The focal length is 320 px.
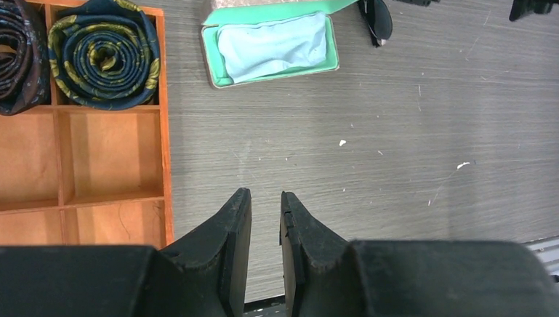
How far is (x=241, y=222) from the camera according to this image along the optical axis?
0.341 feet

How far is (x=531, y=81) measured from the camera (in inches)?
22.31

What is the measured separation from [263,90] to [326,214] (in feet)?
0.584

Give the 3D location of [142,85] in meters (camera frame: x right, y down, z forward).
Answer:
(-0.120, -0.064, 0.272)

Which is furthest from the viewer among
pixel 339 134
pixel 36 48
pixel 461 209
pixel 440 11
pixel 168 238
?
pixel 461 209

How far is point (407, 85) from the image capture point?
455 millimetres

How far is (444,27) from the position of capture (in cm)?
47.7

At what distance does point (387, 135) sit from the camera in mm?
446

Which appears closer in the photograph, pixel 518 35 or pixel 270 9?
pixel 270 9

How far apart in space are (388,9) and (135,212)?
41.2 cm

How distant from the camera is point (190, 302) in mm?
51

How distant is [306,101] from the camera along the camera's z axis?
1.290 feet

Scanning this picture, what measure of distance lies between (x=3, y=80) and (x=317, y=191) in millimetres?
331

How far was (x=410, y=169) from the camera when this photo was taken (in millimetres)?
468

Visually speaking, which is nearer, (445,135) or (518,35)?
(445,135)

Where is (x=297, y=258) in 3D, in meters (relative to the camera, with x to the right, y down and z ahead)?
(0.004, 0.023, 0.073)

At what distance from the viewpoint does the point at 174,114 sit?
0.332 m

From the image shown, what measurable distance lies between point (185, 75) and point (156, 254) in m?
0.324

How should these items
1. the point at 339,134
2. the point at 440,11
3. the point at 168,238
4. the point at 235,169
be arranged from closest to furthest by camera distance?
the point at 168,238 → the point at 235,169 → the point at 339,134 → the point at 440,11

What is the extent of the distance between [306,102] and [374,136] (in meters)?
0.115

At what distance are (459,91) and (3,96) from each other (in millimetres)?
558

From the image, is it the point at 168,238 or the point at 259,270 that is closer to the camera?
the point at 168,238

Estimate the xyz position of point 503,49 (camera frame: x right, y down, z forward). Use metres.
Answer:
(0.373, -0.181, 0.532)
